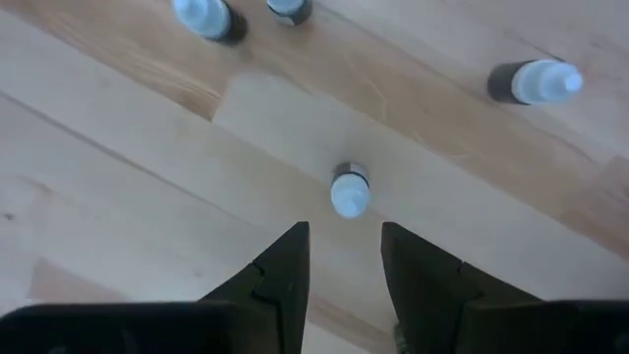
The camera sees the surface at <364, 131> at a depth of 16.9 cm.
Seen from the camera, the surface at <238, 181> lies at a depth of 18.4 cm.
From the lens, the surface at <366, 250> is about 18.8 cm away.
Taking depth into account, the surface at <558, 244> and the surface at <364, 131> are 12.5 cm apart.
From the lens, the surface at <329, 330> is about 20.6 cm away.
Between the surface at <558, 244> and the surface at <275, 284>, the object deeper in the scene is the surface at <558, 244>.
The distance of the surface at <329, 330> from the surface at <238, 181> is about 11.3 cm.
